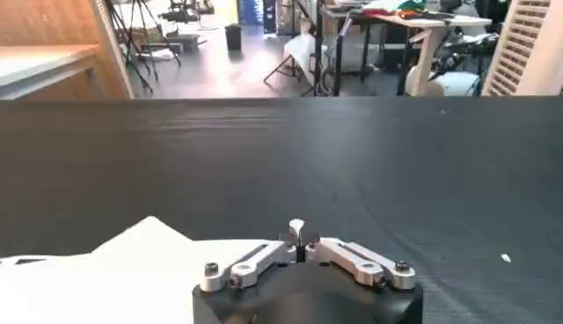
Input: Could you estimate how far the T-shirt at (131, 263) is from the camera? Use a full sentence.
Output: The T-shirt at (131, 263) lies at roughly 208 mm from the camera.
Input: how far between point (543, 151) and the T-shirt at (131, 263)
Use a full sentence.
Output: The estimated distance from the T-shirt at (131, 263) to point (543, 151) is 432 mm.
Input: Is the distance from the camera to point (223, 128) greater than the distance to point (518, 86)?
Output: no
